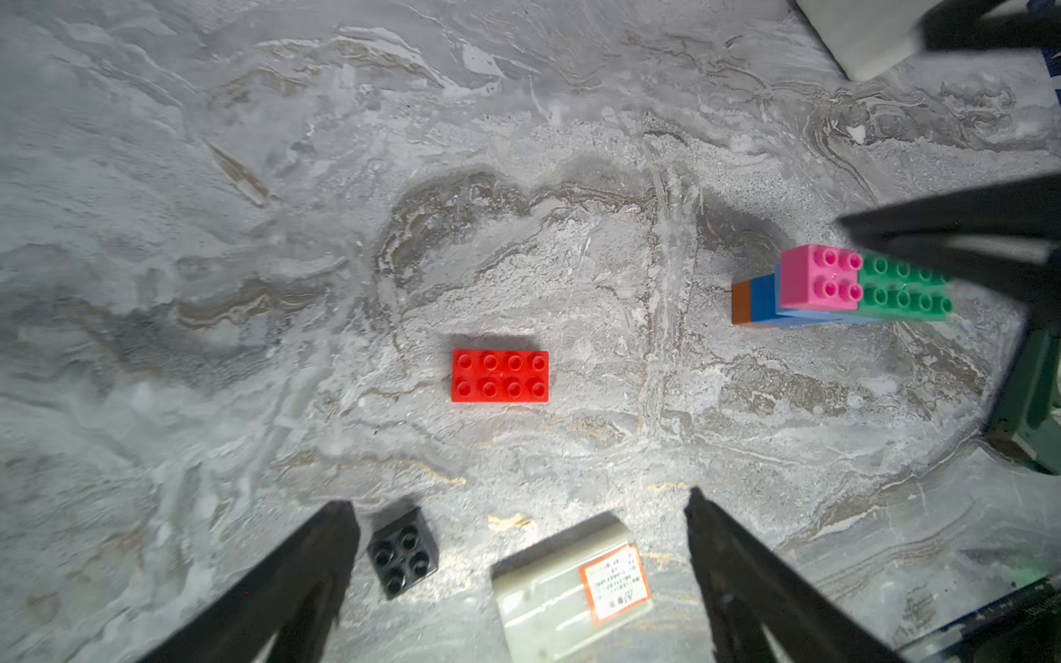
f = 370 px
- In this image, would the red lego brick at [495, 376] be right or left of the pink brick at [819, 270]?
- Left
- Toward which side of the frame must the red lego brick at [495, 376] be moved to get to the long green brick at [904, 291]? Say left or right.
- Right
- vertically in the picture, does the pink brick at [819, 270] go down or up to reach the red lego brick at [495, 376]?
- Down
